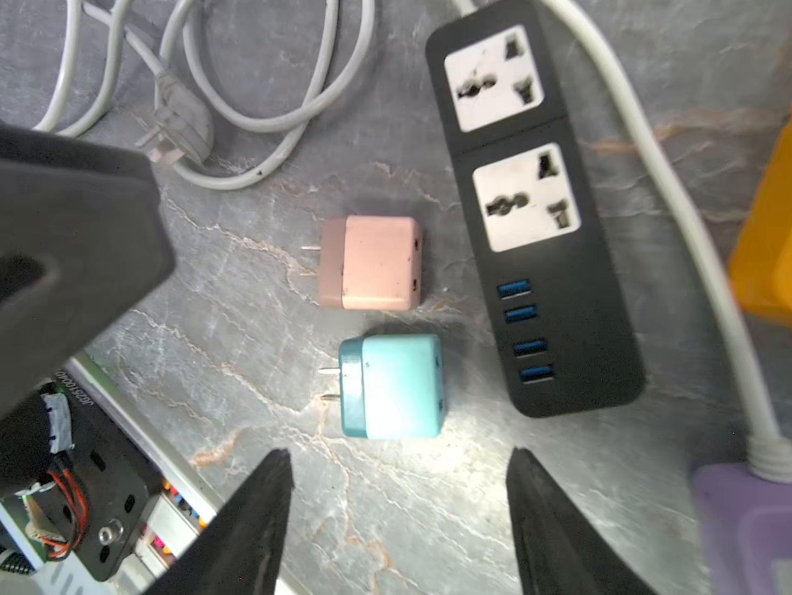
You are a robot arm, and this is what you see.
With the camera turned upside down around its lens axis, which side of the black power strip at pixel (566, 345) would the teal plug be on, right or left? right
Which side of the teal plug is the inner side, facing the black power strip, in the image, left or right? right
